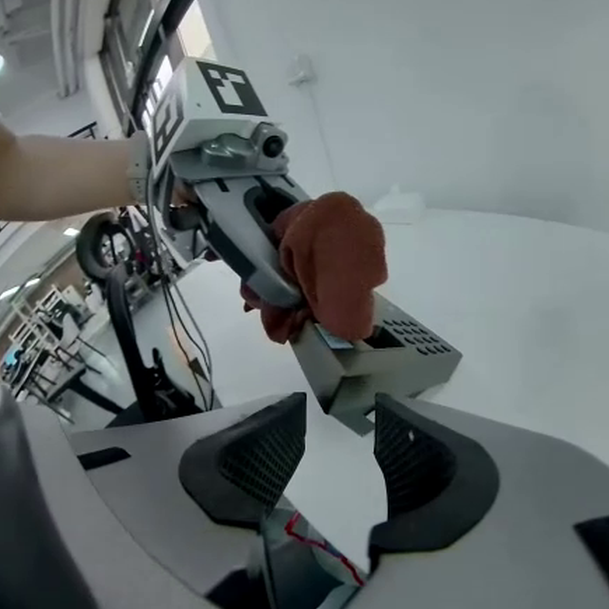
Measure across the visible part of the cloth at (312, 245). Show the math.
Real size ≈ 6.4 cm
Opposite edges: (311, 200), (315, 319)
Apparent size = √((315 - 311)² + (319 - 200)²) = 119 px
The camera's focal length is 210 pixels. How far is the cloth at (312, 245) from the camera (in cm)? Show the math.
Distance = focal length · real size / apparent size = 210 · 6.4 / 119 = 11.3 cm
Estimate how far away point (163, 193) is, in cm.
12.0
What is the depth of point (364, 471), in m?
0.146
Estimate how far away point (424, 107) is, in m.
0.405
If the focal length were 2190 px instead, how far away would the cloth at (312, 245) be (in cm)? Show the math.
Distance = focal length · real size / apparent size = 2190 · 6.4 / 119 = 117.8 cm
